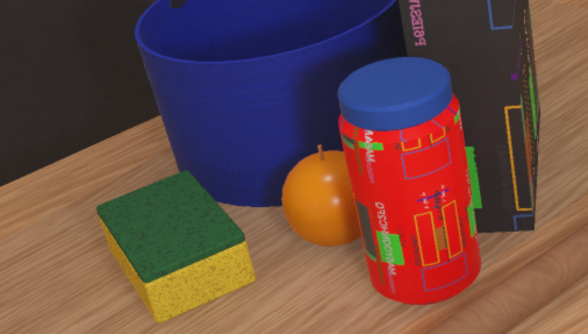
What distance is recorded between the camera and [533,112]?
75.9 centimetres

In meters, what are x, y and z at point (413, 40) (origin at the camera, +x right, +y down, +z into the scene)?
(0.069, -0.074, 0.648)

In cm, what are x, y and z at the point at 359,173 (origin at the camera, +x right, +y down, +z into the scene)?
(3.7, 0.4, 62.1)

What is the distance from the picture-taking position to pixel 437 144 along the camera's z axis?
602 millimetres

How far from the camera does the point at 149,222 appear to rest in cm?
72.9

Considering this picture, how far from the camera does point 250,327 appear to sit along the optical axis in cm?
67.3

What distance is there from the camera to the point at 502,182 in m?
0.69

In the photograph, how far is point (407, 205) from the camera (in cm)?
61.6

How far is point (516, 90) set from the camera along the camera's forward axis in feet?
2.13

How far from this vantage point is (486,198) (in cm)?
69.4

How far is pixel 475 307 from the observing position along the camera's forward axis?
0.60 meters

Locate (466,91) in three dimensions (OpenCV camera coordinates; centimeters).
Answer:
(10.2, -4.5, 65.8)
